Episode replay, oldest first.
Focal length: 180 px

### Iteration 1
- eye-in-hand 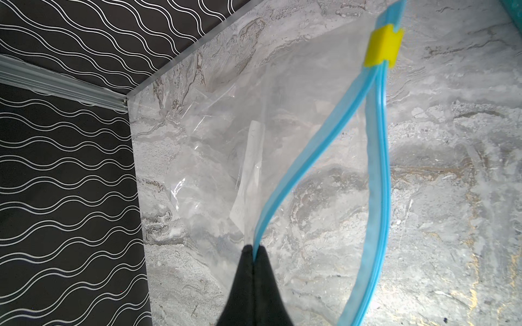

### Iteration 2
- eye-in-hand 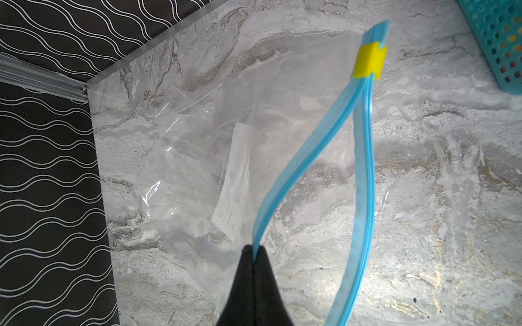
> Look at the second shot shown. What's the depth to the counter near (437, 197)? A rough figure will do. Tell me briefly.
Around 22 cm.
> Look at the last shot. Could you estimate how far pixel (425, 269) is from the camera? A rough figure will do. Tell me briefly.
Roughly 22 cm.
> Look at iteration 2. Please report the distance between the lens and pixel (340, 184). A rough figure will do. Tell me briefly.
About 26 cm from the camera.
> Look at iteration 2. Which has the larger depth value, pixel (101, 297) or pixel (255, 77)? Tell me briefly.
Pixel (101, 297), I'd say.
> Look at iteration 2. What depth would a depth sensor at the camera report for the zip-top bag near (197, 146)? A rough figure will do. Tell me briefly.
It's about 33 cm away.
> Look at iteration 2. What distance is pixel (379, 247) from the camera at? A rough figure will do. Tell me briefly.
That's 24 cm.
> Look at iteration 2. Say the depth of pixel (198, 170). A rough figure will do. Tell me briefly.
Looks like 33 cm.
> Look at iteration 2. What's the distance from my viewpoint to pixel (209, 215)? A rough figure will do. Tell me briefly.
32 cm or so.
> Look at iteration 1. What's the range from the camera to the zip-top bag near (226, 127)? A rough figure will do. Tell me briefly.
Estimated at 35 cm.
